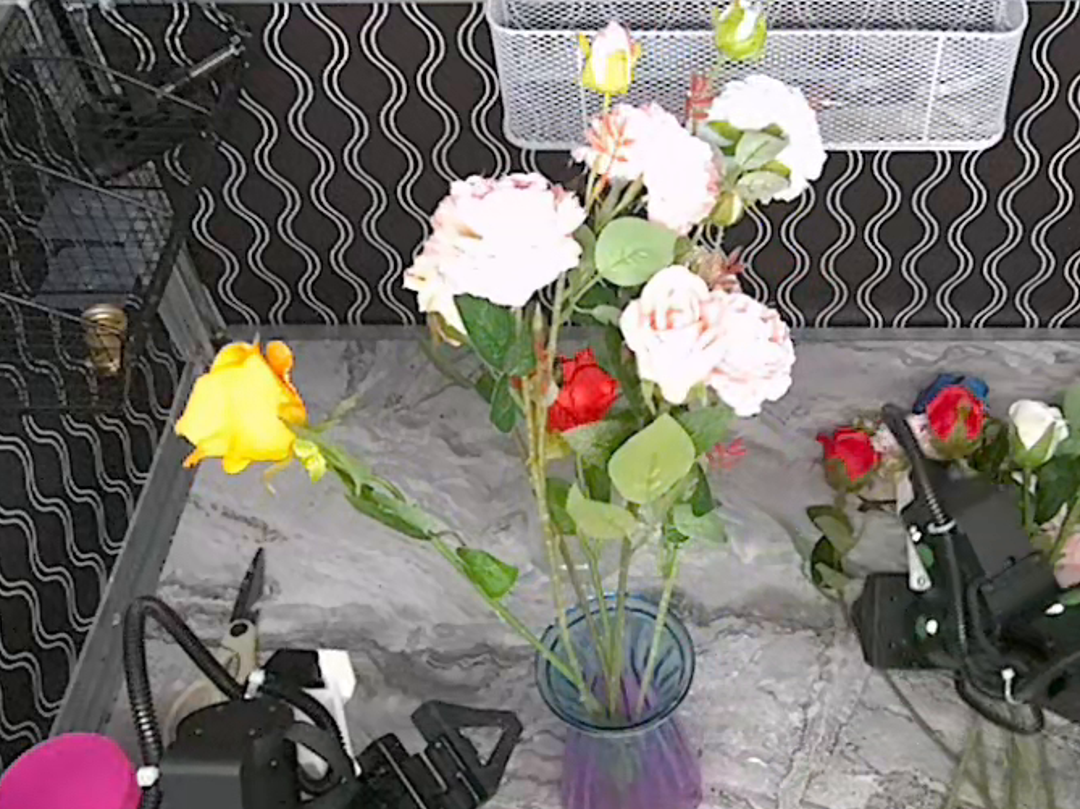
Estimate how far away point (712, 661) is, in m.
0.996
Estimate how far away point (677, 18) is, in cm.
60.2
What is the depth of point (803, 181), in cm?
68.3
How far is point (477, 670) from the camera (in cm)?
99.1
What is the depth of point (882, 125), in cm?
92.0
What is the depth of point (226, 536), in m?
1.067
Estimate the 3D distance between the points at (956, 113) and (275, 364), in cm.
54.1
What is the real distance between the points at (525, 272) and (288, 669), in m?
0.303
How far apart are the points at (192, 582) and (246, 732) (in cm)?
49.9
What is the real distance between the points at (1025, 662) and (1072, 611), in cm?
3.9
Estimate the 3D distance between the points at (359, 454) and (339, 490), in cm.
51.4
